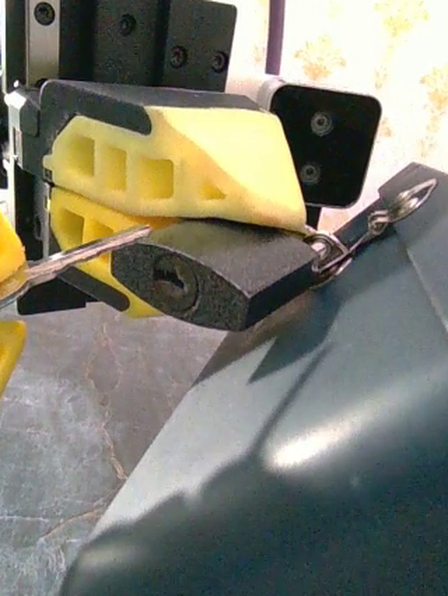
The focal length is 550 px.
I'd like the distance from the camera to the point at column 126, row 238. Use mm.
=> 112 mm
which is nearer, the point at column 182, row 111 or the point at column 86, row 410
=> the point at column 182, row 111
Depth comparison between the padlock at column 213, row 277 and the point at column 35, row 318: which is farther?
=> the point at column 35, row 318
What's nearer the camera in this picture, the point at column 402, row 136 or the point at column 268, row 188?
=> the point at column 268, row 188
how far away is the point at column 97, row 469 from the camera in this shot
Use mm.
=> 210 mm
